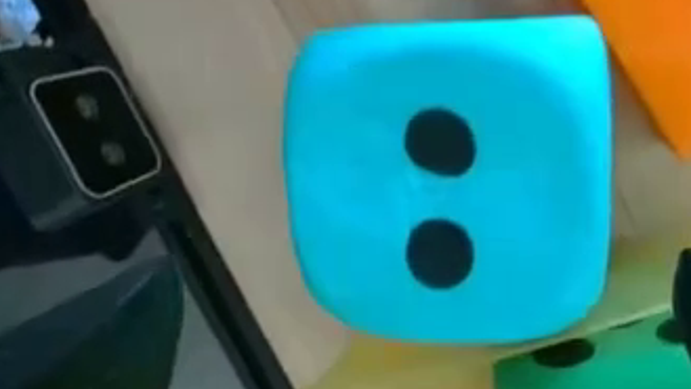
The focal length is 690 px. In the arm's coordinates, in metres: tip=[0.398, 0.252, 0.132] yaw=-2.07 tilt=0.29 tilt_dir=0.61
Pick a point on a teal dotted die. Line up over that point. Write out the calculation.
Teal dotted die: pixel (448, 179)
Going straight down, the gripper lands at: (488, 204)
Error right in the picture ≈ -0.010 m
Error up in the picture ≈ 0.005 m
Picture right, in the arm's axes = (cos(yaw), sin(yaw)) = (cos(-2.07), sin(-2.07)) = (-0.479, -0.878)
Picture up, in the arm's axes = (-sin(yaw), cos(yaw)) = (0.878, -0.479)
Move = error right * picture right + error up * picture up = -0.010 * (-0.479, -0.878) + 0.005 * (0.878, -0.479) = (0.009, 0.006) m
Goal = tip + move = (0.398, 0.252) + (0.009, 0.006) = (0.407, 0.258) m
Length of the move = sqrt(0.009^2 + 0.006^2) = 0.011 m
Lined up before moving (within 0.02 m)? 0.011 < 0.02, so yes
